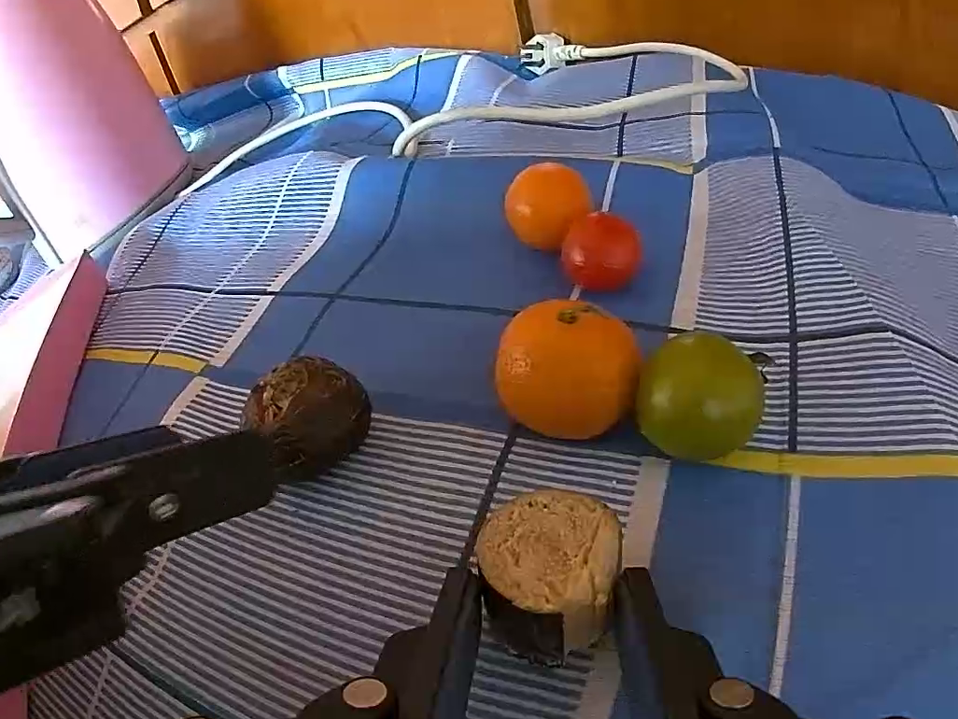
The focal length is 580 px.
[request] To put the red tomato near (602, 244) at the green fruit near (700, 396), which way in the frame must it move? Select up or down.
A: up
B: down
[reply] B: down
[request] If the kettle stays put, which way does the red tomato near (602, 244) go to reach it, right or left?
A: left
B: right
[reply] A: left
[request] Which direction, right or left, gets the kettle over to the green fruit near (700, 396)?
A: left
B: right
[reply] B: right
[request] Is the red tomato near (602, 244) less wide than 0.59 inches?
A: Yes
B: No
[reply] B: No
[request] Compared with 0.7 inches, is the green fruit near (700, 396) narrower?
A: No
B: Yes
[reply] A: No
